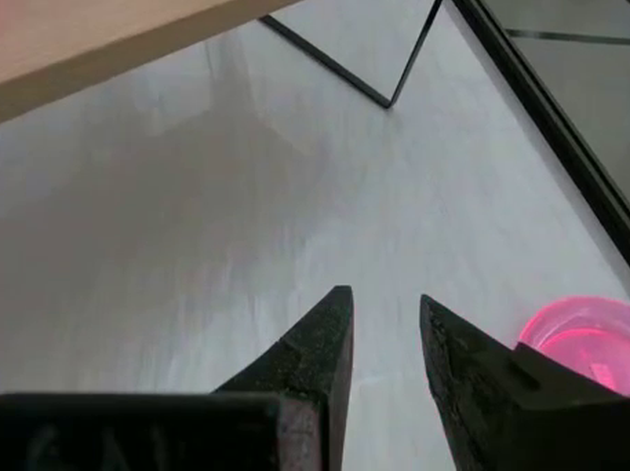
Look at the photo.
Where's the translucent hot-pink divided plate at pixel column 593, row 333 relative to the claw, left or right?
Right, as far as I can tell.
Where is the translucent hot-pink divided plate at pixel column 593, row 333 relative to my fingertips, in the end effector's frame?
Go 6.0 inches right, 4.2 inches down and 5.6 inches forward.
